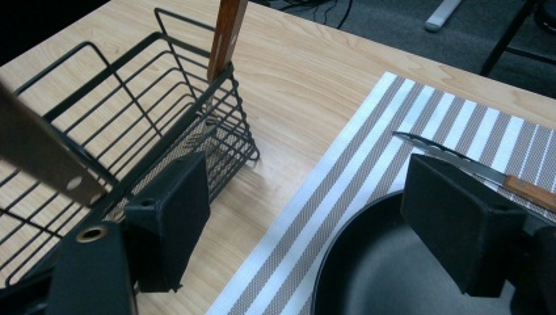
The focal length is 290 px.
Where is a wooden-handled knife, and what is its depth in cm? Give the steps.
Pixel: (33, 150)
Opposite edges: (23, 171), (56, 134)
Size in pixels = √((56 − 23)² + (171 − 134)²) = 50 px
True size ≈ 1.6 cm
Depth = focal length × true size ÷ size in pixels = 290 × 1.6 ÷ 50 = 9.3 cm
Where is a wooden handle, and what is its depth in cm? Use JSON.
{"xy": [230, 22], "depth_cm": 15.0}
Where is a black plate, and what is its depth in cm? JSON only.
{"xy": [383, 277], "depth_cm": 22.1}
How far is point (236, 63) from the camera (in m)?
0.385
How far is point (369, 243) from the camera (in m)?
0.230
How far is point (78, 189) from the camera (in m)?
0.123
